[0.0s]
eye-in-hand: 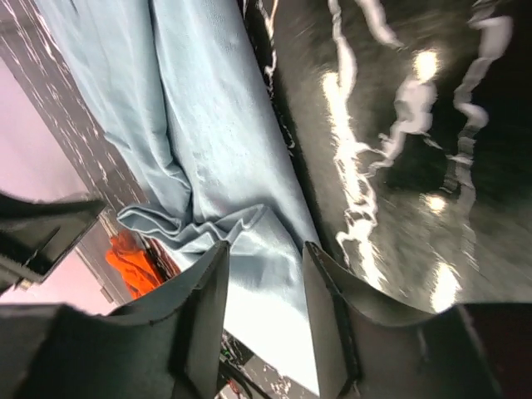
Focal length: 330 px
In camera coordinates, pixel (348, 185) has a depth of 15.5 cm.
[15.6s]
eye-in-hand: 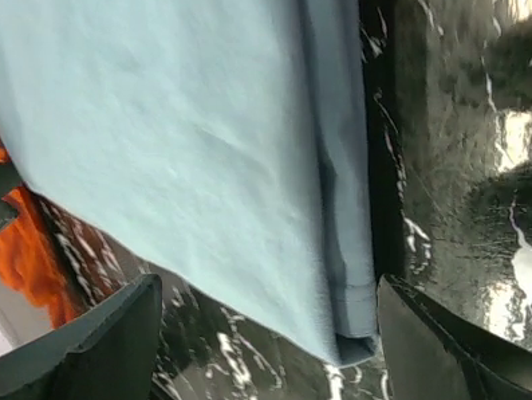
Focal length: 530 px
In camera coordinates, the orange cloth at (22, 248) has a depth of 59.4 cm.
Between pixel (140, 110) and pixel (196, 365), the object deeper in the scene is pixel (196, 365).
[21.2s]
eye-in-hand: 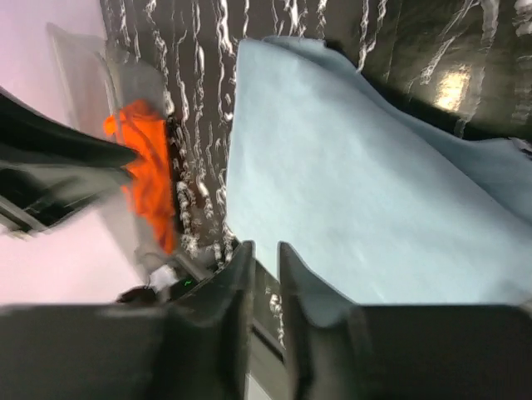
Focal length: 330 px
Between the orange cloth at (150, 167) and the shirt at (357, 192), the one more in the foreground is the shirt.
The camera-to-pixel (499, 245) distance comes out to 17.1 cm.
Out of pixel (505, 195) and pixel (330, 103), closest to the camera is pixel (505, 195).
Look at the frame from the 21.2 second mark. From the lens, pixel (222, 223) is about 48.9 cm away.
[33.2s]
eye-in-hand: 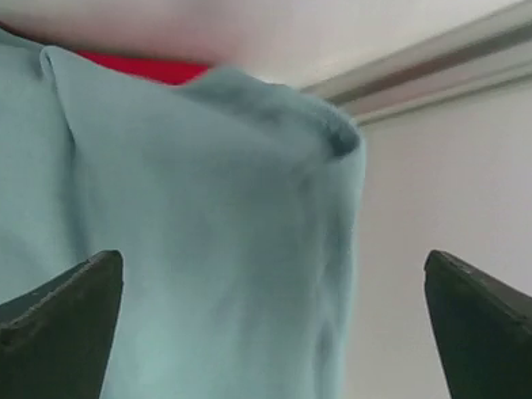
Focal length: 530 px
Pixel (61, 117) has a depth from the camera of 24.2 cm.
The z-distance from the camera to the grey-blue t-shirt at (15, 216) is 23.4 cm.
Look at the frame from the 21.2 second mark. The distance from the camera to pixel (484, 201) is 17.6 cm.
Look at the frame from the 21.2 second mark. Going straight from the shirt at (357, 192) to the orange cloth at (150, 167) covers 43.9 cm.
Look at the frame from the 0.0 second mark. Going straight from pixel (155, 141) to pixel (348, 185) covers 17.2 cm.
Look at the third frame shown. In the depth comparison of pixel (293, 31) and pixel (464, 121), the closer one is pixel (464, 121).
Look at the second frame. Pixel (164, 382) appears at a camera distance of 55.7 cm.
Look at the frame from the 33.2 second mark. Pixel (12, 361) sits 9.0 cm from the camera.
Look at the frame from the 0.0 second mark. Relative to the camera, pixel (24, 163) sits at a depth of 67.7 cm.
